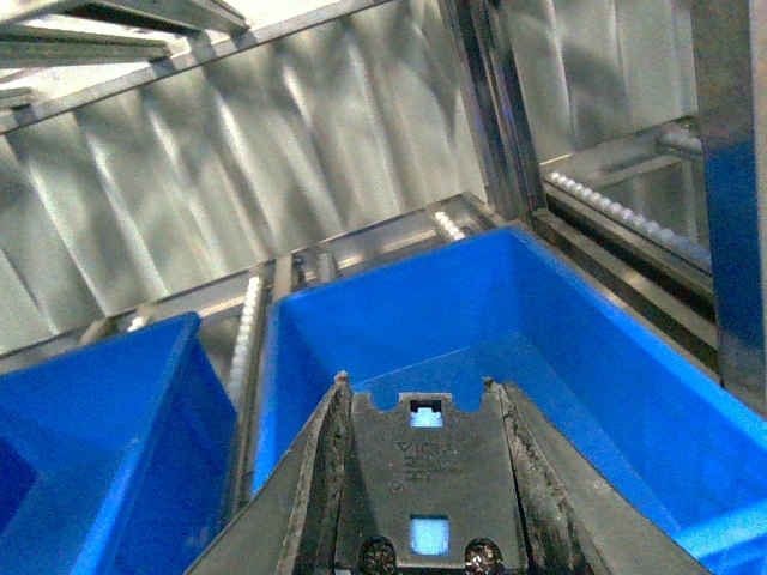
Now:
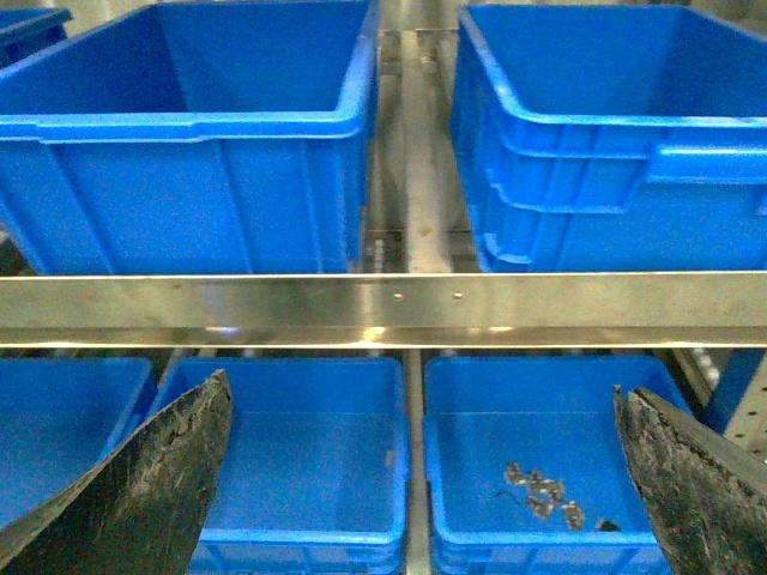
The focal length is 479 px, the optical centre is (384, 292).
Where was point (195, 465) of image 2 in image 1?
on the gripper
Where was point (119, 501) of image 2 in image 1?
on the gripper
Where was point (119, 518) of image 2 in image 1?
on the gripper
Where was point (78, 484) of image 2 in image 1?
on the gripper
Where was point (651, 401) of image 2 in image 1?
on the gripper
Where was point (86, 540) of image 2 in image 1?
on the gripper
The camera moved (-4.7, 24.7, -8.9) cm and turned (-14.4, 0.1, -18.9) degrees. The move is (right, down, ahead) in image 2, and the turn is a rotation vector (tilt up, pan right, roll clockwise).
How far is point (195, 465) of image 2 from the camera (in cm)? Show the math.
In image 1: it moves with the camera, so can't triangulate
Depth ~ 8.5 cm
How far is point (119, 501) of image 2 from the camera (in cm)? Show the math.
In image 1: it moves with the camera, so can't triangulate
Depth ~ 6.7 cm
